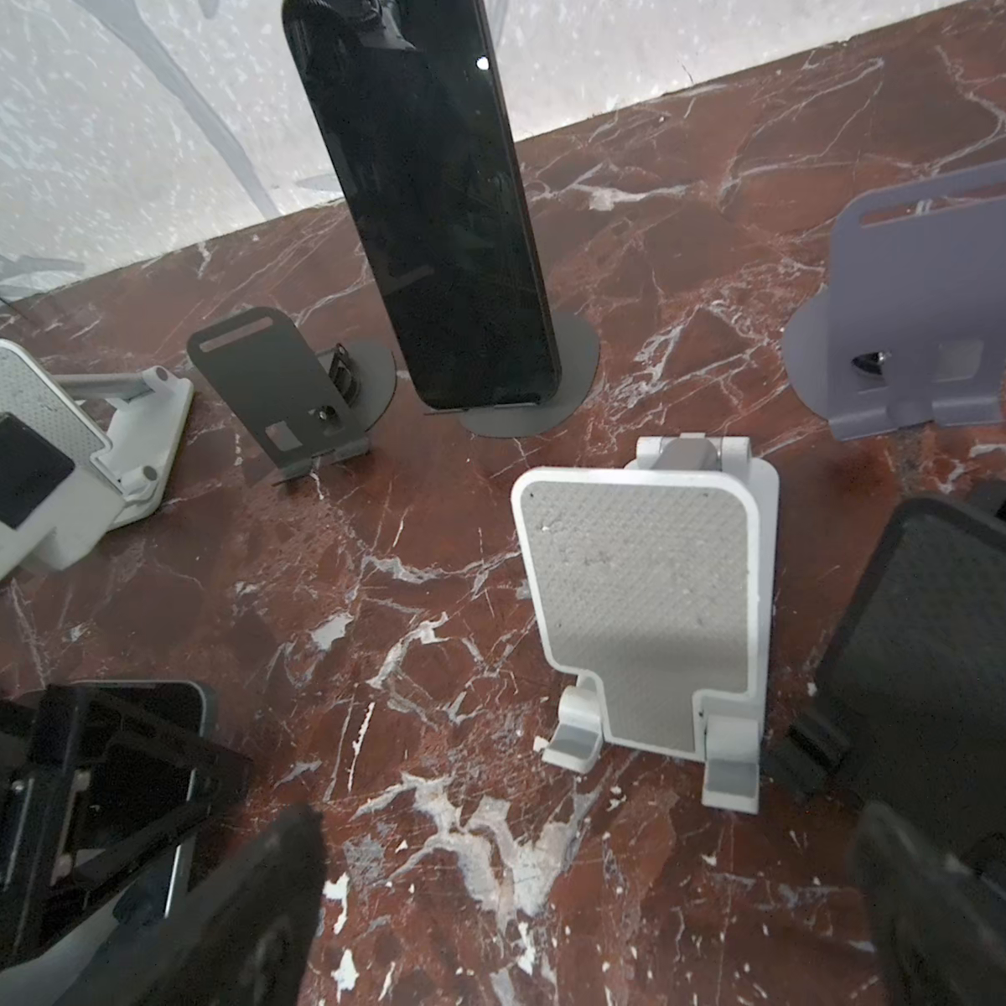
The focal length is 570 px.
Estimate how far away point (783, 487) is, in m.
0.232
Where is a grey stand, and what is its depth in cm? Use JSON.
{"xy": [895, 347], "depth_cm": 20.2}
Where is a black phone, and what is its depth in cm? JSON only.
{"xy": [392, 60], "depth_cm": 18.9}
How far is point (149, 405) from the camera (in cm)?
39.2
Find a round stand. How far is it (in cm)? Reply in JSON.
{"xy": [582, 350], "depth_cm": 30.4}
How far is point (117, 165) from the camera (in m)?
0.516
